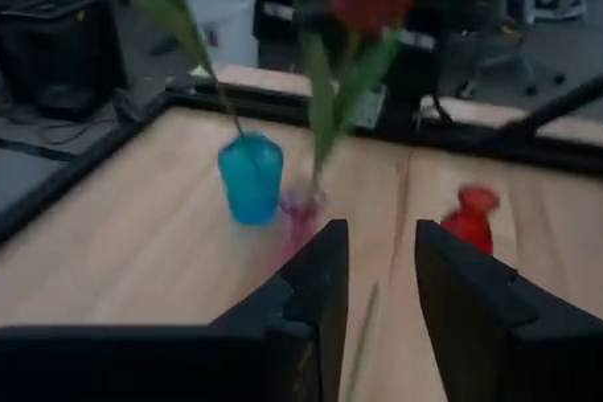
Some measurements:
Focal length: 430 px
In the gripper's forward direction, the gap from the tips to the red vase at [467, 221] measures 25.2 cm.
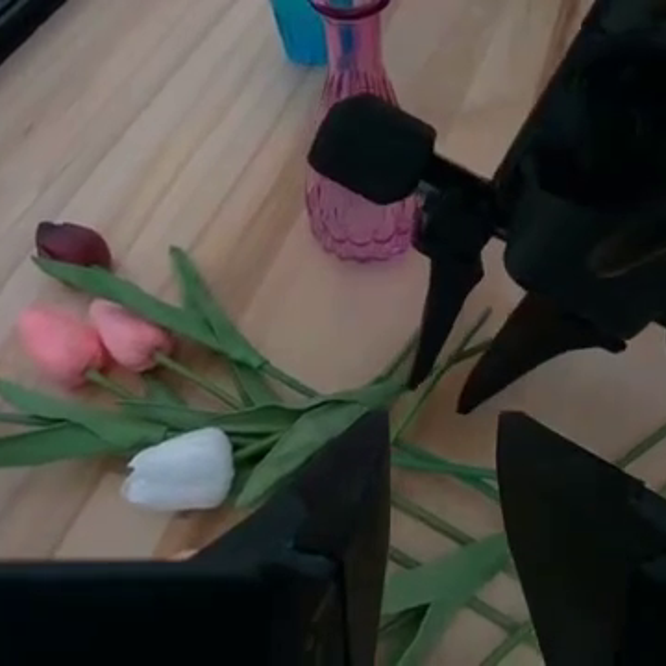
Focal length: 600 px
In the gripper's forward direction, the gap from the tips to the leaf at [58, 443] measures 16.4 cm.
